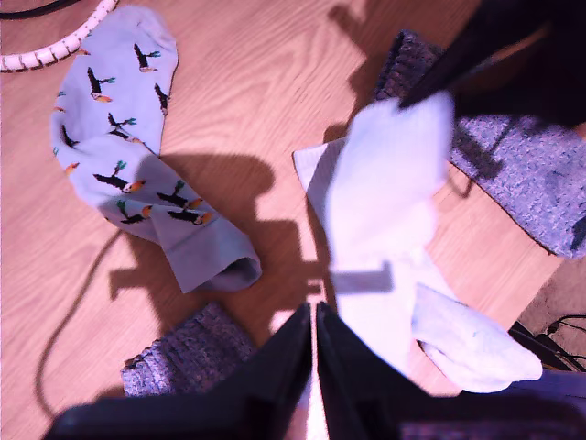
**Say the depth of the point at column 12, row 303. In centimeters, please.**
30.5 cm

**Depth-wise, how much farther is the point at column 15, row 238 than the point at column 373, row 159? In centimeters, please.**
7.2 cm

**Tell me if the point at column 192, row 56 is beyond 59 cm from the camera.**
no

**Give me the difference in range between the point at column 62, row 151 and the point at column 414, row 98, the first being farther. In centimeters, please.**
6.2 cm

**For the log: distance between the point at column 12, row 303 and the point at column 414, row 98? In centimeters, please.**
31.0 cm

**I'd like the distance from the camera to the point at column 403, row 113. In centimeters, please.**
22.7 cm

